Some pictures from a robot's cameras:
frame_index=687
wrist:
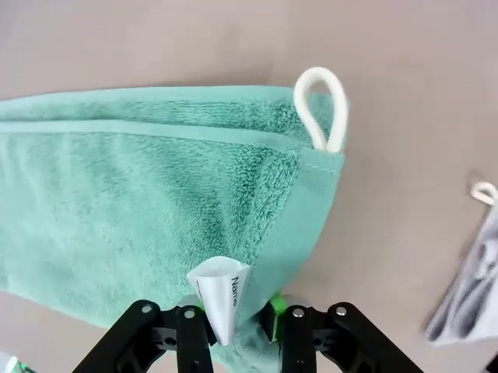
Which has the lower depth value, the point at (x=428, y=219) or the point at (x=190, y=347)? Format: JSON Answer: {"estimate": "point at (x=190, y=347)"}
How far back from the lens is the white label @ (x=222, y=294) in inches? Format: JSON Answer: {"estimate_in": 3.9}
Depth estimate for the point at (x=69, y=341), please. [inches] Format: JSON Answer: {"estimate_in": 9.4}
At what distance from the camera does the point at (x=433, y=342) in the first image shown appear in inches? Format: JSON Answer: {"estimate_in": 8.5}
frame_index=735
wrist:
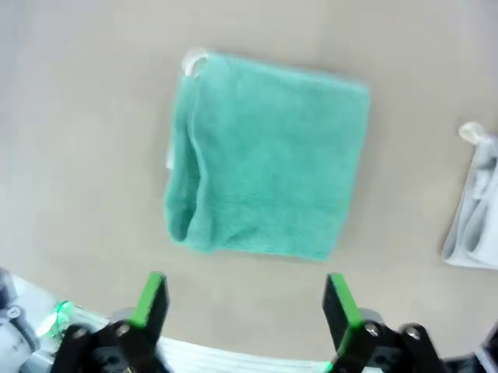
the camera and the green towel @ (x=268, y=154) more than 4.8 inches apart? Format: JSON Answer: {"estimate": true}
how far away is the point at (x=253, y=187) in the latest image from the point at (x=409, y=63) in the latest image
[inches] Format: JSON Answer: {"estimate_in": 8.1}
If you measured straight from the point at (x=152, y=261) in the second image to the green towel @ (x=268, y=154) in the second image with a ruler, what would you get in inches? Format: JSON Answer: {"estimate_in": 7.6}
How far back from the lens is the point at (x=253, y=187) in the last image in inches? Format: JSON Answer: {"estimate_in": 10.3}
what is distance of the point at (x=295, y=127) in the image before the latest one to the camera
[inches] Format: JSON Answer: {"estimate_in": 5.3}
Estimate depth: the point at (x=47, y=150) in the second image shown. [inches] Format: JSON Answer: {"estimate_in": 11.3}
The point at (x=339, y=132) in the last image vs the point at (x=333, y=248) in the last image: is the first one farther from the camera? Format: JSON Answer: {"estimate": false}
